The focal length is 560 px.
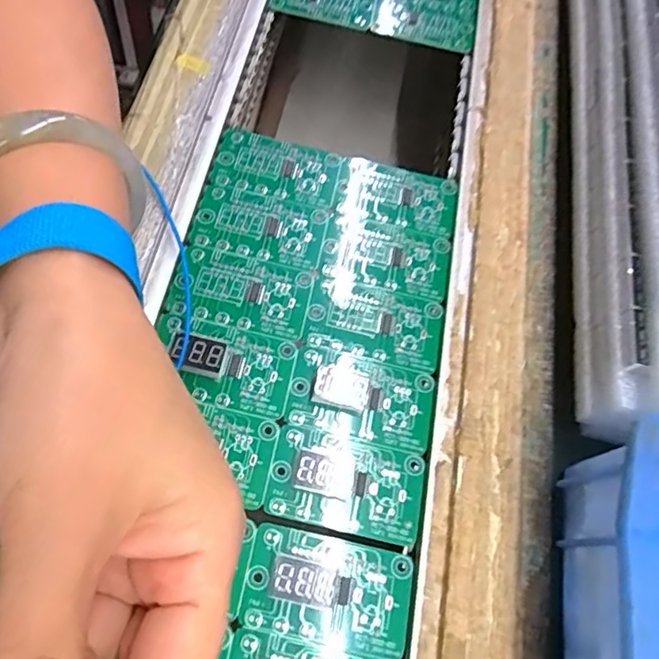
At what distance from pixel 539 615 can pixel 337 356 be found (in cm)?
12.5

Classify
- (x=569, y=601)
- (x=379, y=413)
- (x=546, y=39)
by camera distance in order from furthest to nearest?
(x=546, y=39) > (x=379, y=413) > (x=569, y=601)

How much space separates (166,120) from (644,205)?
21.9 cm

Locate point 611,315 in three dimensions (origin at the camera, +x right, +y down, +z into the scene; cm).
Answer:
(10.8, -0.5, 22.5)

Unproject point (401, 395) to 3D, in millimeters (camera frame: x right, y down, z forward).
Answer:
(31, 29, 249)

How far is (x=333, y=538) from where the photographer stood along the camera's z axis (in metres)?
0.221

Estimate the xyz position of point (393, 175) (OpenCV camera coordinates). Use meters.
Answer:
(0.033, -0.081, 0.297)

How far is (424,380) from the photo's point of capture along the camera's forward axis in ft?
0.833

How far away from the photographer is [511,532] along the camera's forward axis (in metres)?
0.222

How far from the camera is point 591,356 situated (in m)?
0.231

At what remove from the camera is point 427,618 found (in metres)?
0.210

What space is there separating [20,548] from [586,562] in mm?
182

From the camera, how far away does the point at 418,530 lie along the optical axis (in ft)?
0.743

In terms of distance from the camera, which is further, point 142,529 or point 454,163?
point 454,163

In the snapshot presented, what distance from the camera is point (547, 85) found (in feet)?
1.066

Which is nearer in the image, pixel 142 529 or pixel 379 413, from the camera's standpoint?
pixel 142 529

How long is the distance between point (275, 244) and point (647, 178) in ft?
0.519

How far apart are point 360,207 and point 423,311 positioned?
0.064 metres

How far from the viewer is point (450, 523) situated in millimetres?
222

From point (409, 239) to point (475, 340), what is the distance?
0.207ft

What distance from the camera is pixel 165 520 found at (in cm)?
13.7

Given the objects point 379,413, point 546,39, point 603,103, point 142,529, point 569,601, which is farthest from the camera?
point 546,39
